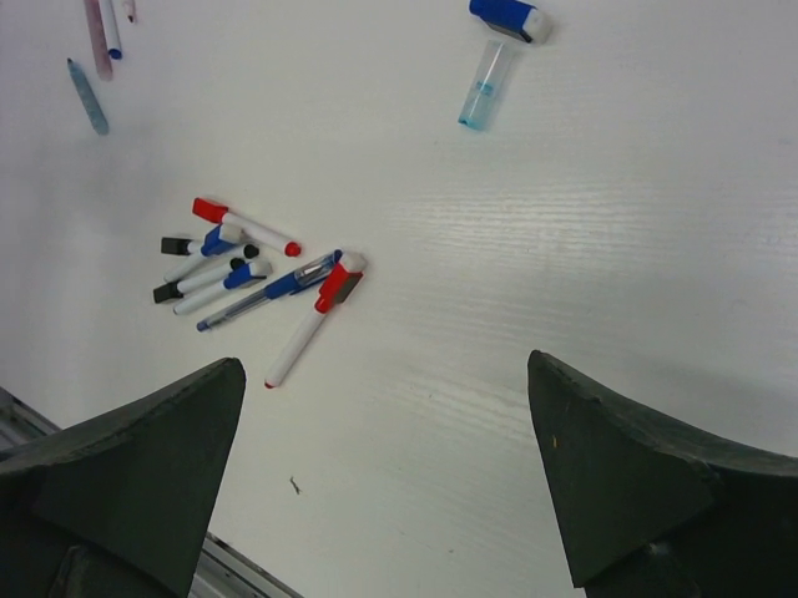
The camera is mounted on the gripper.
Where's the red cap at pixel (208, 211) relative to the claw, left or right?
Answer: left
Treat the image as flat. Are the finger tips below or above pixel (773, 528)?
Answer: above
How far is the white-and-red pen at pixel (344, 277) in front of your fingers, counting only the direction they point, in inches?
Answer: 4.0
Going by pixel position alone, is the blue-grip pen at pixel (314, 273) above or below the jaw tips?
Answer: above
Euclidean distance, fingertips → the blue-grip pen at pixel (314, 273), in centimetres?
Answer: 15.2
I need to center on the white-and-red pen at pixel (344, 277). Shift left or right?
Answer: left
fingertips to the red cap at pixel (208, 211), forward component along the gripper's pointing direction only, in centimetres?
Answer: 18.8
